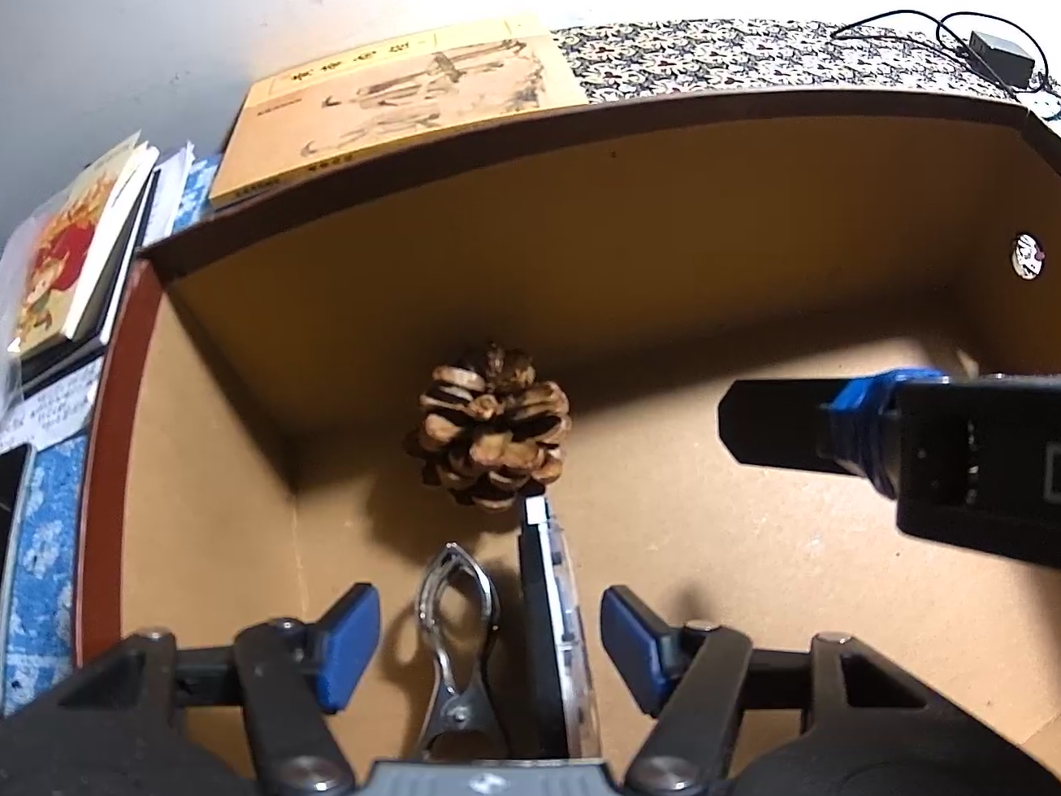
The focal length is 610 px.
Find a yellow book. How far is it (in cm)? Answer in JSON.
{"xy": [409, 105], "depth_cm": 34.8}
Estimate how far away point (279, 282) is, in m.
0.155
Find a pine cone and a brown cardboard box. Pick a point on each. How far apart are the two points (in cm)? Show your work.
Pine cone: at (494, 430), depth ≈ 18.2 cm
Brown cardboard box: at (636, 235), depth ≈ 17.0 cm
Offset across the image ≈ 7.2 cm
Depth offset = 18.2 − 17.0 = 1.2 cm
Distance = √(offset across the image² + depth offset²) = √(7.2² + 1.2²) = 7.3 cm
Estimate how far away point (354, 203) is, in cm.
14.2
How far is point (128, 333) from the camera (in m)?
0.125
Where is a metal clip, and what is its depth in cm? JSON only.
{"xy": [457, 641], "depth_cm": 18.6}
